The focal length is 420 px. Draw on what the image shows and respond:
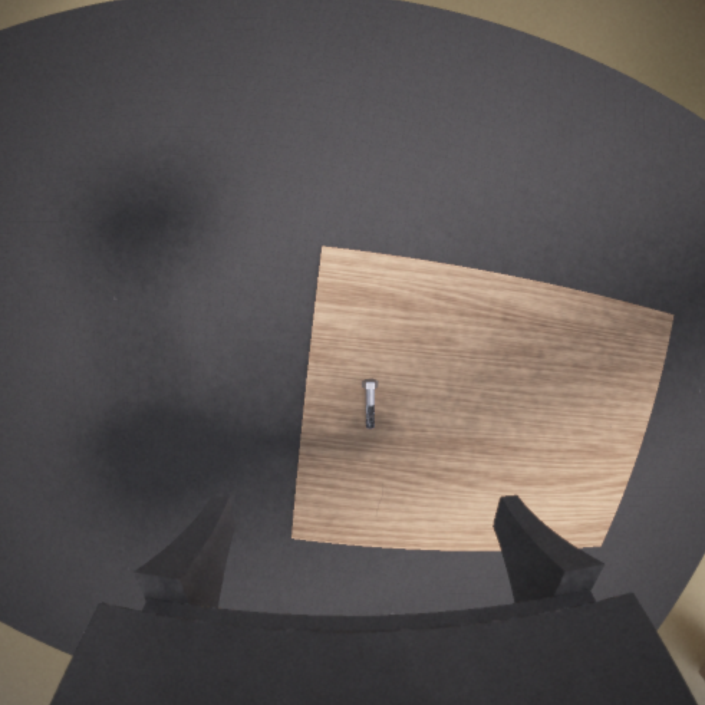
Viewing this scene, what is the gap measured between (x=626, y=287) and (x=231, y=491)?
1.089ft

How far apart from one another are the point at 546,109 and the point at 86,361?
0.376 metres

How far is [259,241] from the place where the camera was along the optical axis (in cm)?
25.3

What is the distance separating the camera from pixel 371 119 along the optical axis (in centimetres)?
23.8

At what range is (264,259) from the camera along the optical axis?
255mm

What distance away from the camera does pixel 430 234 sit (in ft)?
0.835

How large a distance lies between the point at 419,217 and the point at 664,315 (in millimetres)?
210

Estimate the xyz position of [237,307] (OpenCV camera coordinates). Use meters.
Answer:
(-0.074, -0.029, 0.261)

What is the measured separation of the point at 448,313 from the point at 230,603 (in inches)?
11.99

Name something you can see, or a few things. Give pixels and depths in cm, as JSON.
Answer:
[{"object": "bolt", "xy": [369, 401], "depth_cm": 26.5}]

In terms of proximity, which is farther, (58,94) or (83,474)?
(83,474)

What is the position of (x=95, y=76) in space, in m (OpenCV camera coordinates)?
(-0.188, -0.206, 0.221)

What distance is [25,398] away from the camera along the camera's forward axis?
271 mm

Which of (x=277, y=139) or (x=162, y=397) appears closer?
(x=277, y=139)

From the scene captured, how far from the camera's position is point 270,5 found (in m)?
0.217

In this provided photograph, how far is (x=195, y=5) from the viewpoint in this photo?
0.700 ft

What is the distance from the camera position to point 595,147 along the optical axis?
0.242m
